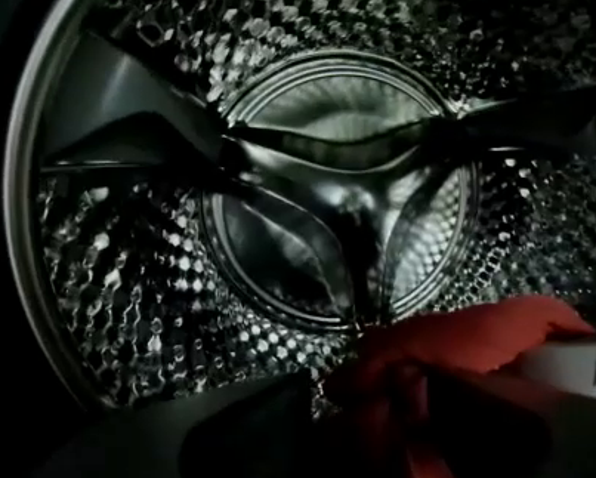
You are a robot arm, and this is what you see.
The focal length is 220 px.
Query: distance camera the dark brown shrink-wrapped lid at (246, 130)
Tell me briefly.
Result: I can't see the dark brown shrink-wrapped lid here.
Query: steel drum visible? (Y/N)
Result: Y
